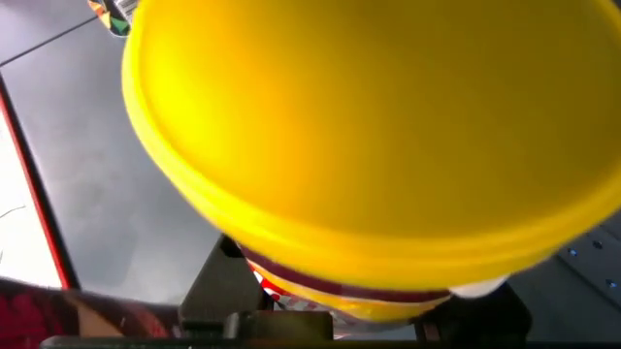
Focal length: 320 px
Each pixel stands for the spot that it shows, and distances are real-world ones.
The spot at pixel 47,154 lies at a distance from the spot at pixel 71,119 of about 4 centimeters.
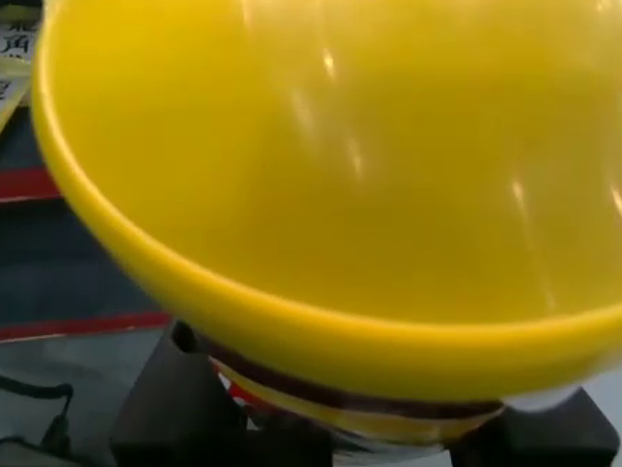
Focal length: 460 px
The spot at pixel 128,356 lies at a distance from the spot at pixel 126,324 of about 10 centimeters.
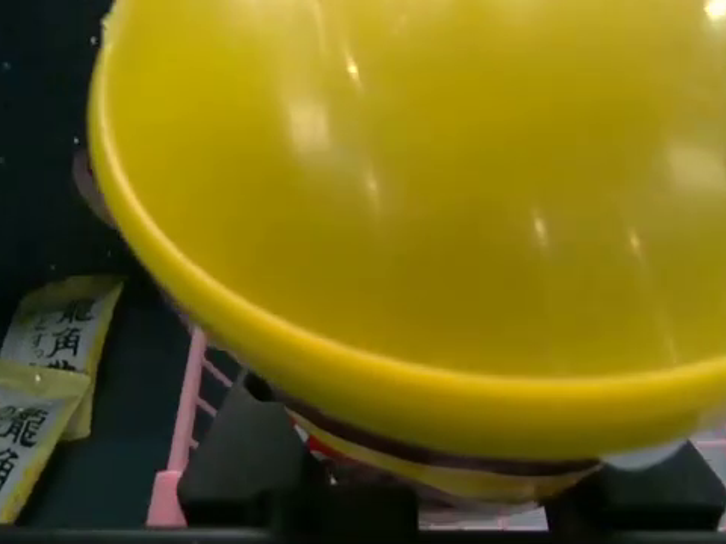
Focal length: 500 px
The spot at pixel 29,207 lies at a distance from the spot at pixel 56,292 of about 13 centimeters.
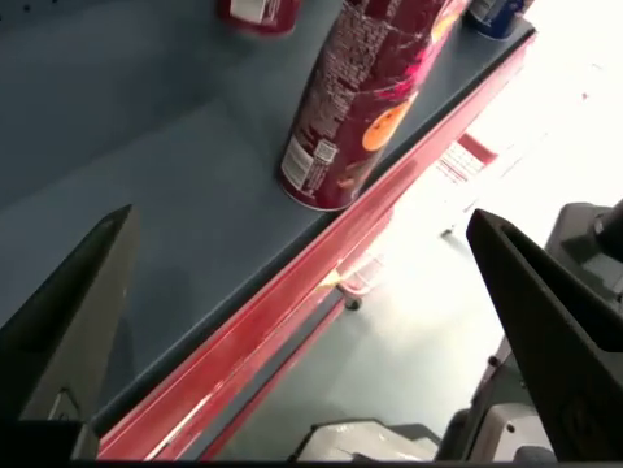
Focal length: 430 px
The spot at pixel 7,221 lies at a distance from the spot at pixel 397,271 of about 142 centimeters.
